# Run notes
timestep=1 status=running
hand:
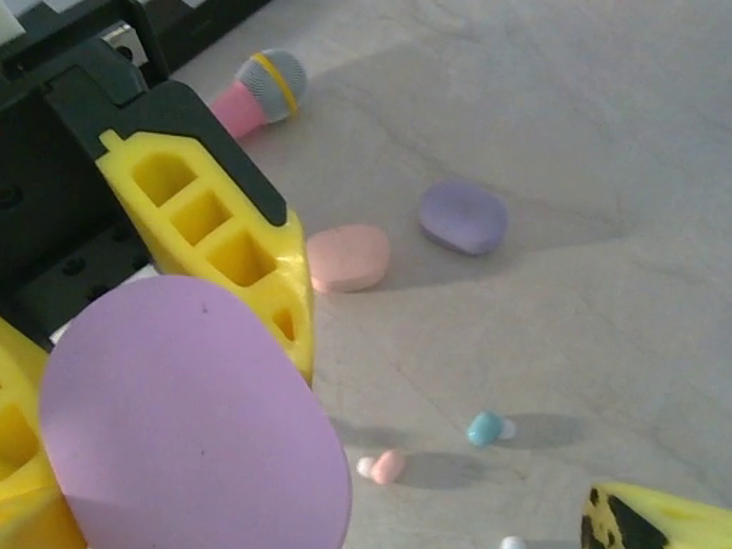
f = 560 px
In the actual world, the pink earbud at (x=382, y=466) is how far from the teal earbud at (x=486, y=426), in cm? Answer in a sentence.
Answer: In the real scene, the pink earbud at (x=382, y=466) and the teal earbud at (x=486, y=426) are separated by 6.5 centimeters, point to point.
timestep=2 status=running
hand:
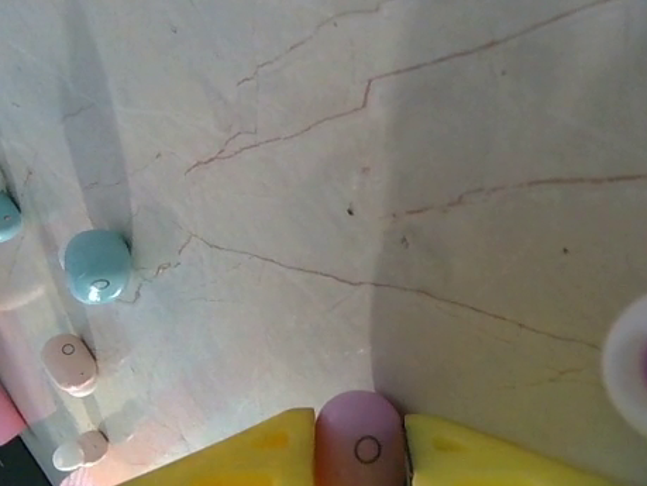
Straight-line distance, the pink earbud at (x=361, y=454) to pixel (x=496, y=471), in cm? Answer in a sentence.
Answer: The estimated distance from pixel (x=496, y=471) to the pink earbud at (x=361, y=454) is 2.1 centimeters.
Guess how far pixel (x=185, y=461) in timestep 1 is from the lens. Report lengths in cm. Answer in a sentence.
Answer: From where the picture was taken, pixel (x=185, y=461) in timestep 1 is about 8.1 centimeters away.
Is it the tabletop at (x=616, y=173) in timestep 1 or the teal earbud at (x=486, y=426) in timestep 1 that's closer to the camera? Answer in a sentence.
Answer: Checking the tabletop at (x=616, y=173) in timestep 1 against the teal earbud at (x=486, y=426) in timestep 1, the one with less depth is the teal earbud.
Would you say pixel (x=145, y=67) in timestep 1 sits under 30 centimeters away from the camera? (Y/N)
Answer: Y
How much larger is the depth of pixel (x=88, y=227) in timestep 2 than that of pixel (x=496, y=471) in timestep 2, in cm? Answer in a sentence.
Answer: The front-to-back separation from pixel (x=496, y=471) in timestep 2 back to pixel (x=88, y=227) in timestep 2 is 8.7 centimeters.
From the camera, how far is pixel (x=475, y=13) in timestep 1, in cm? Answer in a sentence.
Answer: The distance between the lens and pixel (x=475, y=13) in timestep 1 is 50.3 centimeters.
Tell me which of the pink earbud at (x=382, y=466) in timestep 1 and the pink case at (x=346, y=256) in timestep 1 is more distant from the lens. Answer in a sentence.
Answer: Of the pair the pink earbud at (x=382, y=466) in timestep 1 and the pink case at (x=346, y=256) in timestep 1, the one farther out is the pink case.
